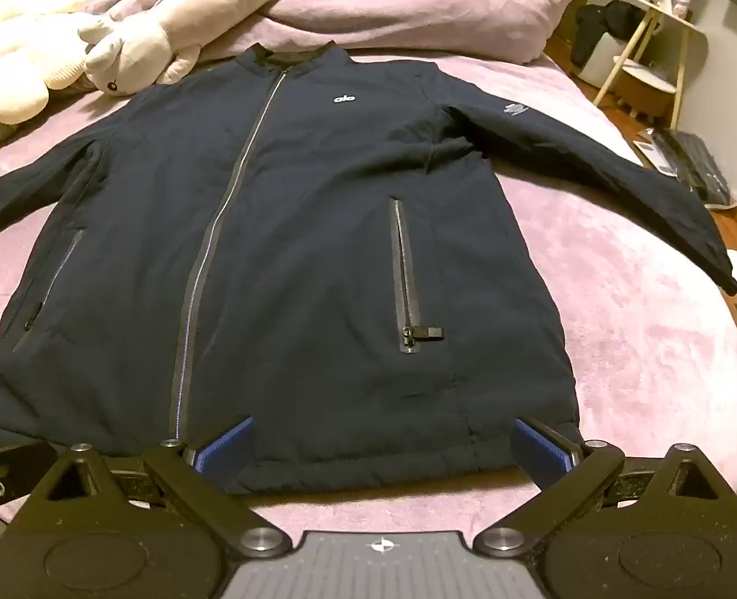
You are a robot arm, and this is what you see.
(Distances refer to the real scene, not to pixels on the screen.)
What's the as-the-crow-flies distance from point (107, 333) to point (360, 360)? It's about 0.208 metres.
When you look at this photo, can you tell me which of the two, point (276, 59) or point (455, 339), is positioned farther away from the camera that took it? Point (276, 59).
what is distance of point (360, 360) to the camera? About 0.284 metres from the camera.
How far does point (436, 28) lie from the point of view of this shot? Roughly 0.656 metres.
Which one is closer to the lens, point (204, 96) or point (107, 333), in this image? That's point (107, 333).
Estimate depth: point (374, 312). 0.305 metres, roughly.
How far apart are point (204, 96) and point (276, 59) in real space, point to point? It comes to 0.181 metres.
